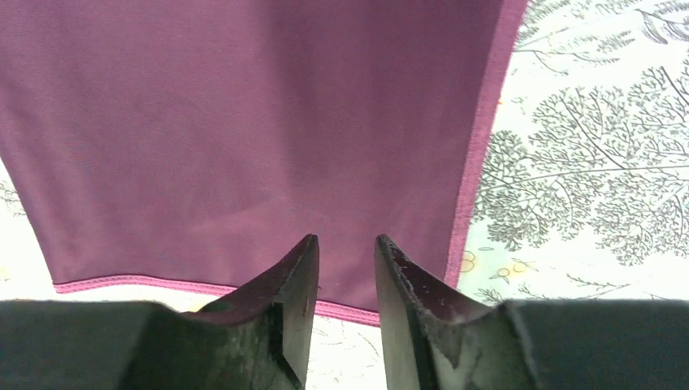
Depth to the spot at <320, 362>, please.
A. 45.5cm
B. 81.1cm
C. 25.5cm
C
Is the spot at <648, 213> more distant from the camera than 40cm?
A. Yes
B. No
B
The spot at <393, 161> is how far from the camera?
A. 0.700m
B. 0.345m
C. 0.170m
C
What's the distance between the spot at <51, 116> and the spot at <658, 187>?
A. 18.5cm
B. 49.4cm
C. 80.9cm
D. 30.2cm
D
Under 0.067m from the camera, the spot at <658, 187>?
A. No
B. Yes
A
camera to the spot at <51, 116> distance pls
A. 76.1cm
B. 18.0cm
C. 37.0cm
B
